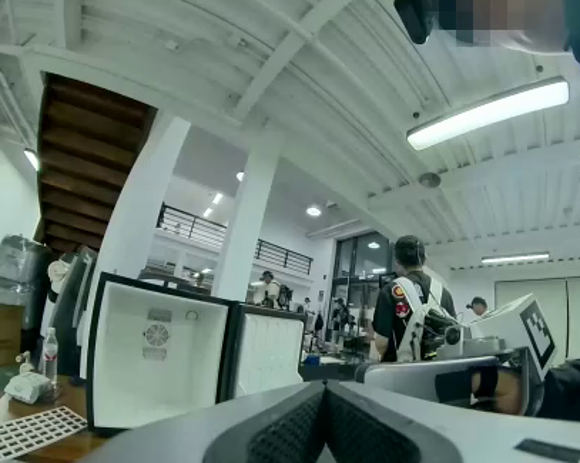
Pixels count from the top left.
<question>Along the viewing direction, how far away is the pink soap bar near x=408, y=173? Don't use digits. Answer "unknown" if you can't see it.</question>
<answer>unknown</answer>
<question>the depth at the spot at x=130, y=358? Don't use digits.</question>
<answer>Sixty-two centimetres.</answer>
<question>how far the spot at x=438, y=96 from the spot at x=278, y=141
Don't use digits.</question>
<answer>One hundred forty-five centimetres.</answer>
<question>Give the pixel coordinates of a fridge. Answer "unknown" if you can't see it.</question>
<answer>x=158, y=351</answer>
